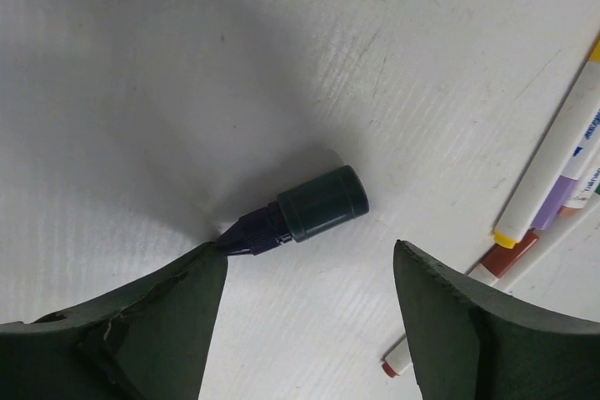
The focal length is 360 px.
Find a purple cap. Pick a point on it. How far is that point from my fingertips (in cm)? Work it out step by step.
Where the fingertips would meet: at (307, 248), depth ~ 14.9 cm
Purple cap: at (564, 185), depth ~ 16.9 cm
Forward = object depth - fingertip depth = 16.9 - 14.9 = 2.0 cm
Right of the fingertips ~ 12.1 cm
Down from the fingertips ~ -2.7 cm
Straight-line distance = sqrt(forward**2 + right**2 + down**2) = sqrt(2.0**2 + 12.1**2 + (-2.7)**2) = 12.6 cm
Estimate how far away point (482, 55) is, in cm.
13.0
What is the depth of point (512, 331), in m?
0.06
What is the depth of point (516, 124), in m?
0.15
